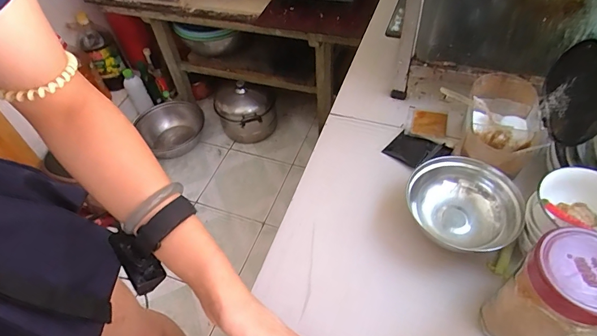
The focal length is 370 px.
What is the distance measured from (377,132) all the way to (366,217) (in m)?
0.153

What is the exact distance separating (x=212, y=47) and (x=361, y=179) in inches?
43.40

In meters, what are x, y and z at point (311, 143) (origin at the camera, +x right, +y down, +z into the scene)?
(0.053, -0.102, 1.541)

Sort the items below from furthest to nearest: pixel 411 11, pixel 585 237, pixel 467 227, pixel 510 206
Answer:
1. pixel 411 11
2. pixel 467 227
3. pixel 510 206
4. pixel 585 237

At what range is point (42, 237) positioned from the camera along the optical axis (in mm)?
466

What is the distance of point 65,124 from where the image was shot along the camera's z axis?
35.0 cm

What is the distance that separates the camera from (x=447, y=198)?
530mm

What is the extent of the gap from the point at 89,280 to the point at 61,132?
0.260 metres

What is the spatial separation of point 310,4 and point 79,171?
0.963m

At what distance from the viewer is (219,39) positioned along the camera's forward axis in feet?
4.703

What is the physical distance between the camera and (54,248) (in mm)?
479

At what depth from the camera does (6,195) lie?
0.442 metres

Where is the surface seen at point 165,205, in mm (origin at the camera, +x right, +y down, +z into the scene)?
(-133, 37, 371)

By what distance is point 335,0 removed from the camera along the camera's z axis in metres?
1.106

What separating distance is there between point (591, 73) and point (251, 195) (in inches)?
45.99

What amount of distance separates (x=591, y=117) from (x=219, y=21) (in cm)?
112.4

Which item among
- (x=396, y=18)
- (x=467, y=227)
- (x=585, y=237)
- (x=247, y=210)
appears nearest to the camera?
(x=585, y=237)

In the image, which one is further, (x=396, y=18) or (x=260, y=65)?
(x=260, y=65)

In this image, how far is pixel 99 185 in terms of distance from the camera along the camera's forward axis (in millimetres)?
364

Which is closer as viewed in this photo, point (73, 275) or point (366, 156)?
point (73, 275)

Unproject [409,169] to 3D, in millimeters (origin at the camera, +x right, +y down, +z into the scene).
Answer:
(178, 2, 594)

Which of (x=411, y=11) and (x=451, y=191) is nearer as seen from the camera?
(x=451, y=191)

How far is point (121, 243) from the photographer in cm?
38.0
